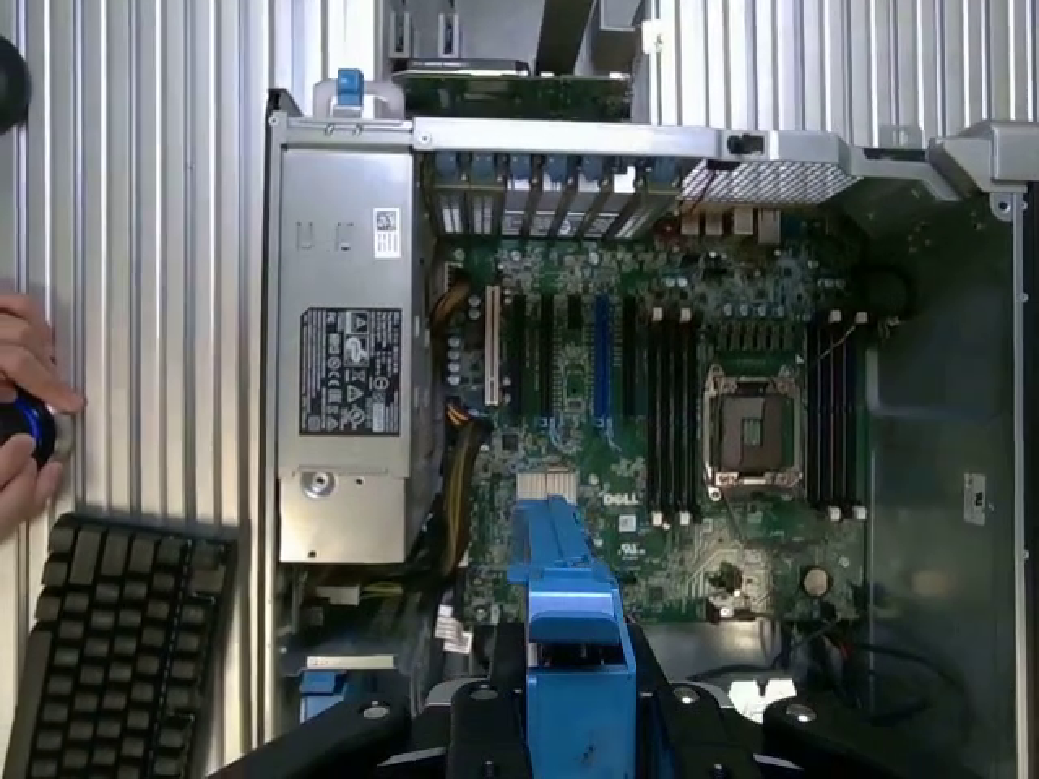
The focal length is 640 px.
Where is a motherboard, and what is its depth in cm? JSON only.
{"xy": [650, 406], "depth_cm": 48.0}
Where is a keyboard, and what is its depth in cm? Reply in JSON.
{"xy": [114, 649], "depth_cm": 44.2}
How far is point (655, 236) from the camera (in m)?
0.48
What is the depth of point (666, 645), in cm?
49.0
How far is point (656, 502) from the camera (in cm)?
47.7
